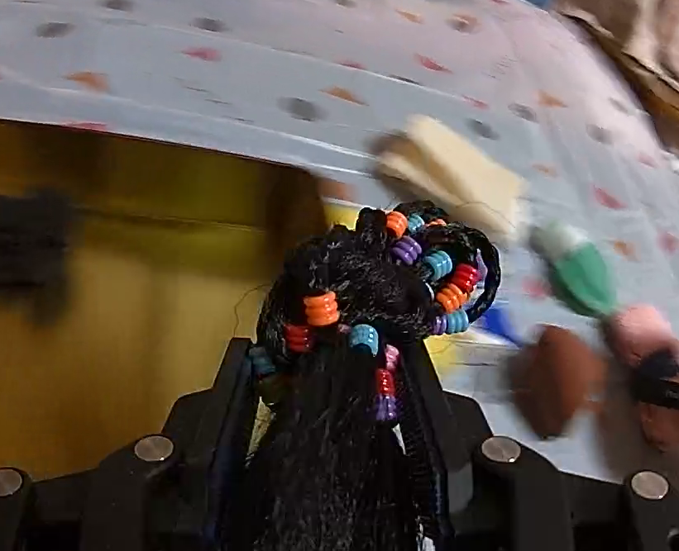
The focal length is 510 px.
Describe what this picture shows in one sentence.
A black gripper holds a bundle of black braided hair with colourful beads above a table with a spotted cover, with a yellow-lined box on the left and several blurry objects on the right.

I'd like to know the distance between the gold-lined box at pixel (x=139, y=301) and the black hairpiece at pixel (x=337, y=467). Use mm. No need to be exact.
184

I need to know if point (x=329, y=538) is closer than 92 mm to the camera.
yes

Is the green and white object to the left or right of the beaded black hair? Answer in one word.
Right

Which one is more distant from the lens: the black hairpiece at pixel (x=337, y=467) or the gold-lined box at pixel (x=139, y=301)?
gold-lined box

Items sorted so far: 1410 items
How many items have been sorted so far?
1410 items

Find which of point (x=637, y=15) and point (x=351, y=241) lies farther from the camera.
point (x=637, y=15)

